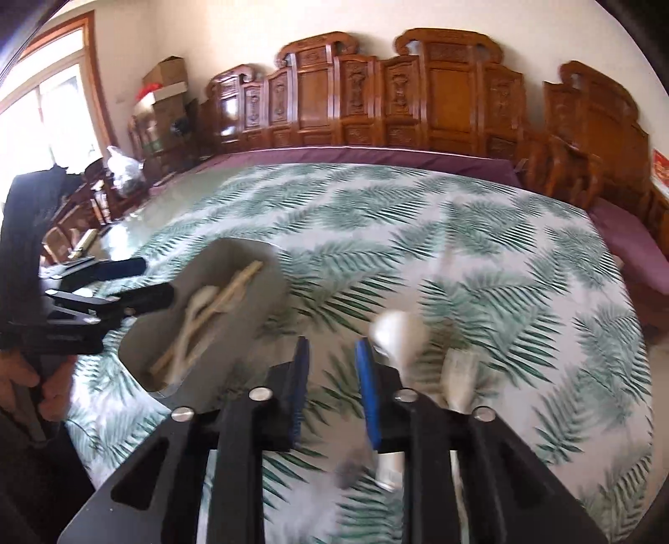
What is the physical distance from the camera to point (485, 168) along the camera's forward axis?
0.811 m

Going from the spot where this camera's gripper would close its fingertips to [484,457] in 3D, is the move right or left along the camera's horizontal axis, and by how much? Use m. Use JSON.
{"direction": "right", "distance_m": 0.039}

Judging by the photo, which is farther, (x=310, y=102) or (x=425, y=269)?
(x=310, y=102)

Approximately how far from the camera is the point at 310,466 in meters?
0.162

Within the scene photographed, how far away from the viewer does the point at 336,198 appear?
474mm

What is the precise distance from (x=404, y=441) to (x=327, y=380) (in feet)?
0.535

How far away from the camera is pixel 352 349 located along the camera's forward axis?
0.239 m

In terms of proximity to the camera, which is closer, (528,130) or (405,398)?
(405,398)

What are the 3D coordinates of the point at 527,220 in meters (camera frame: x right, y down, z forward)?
(0.352, -0.112, 0.358)

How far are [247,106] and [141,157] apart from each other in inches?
35.59

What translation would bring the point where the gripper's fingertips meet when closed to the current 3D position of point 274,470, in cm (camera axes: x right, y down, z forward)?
(-4.7, 11.3, 3.2)

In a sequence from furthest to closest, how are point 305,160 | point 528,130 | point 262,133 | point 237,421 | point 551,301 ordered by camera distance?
point 262,133 > point 305,160 > point 528,130 > point 551,301 > point 237,421

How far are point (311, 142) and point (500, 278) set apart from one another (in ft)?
4.295

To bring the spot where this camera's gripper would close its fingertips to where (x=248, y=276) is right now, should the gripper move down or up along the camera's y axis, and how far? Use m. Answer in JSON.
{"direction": "up", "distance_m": 0.044}

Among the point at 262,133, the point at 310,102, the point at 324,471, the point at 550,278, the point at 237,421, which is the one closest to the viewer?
the point at 237,421

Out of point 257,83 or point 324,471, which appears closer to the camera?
point 324,471

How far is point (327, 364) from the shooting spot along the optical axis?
0.755 ft

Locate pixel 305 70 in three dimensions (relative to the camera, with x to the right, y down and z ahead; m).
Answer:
(-0.154, -1.167, 1.054)

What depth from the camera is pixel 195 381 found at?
0.610ft

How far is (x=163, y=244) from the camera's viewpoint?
18.17 inches

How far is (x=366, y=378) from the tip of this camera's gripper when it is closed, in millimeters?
38

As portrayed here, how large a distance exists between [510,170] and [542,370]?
0.949 m

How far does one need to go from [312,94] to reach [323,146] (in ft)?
1.068

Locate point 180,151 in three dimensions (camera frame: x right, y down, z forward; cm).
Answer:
(-112.5, -97.0, 148.1)

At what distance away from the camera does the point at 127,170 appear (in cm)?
134.6

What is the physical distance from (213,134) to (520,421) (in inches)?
84.53

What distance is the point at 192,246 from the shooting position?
1.411ft
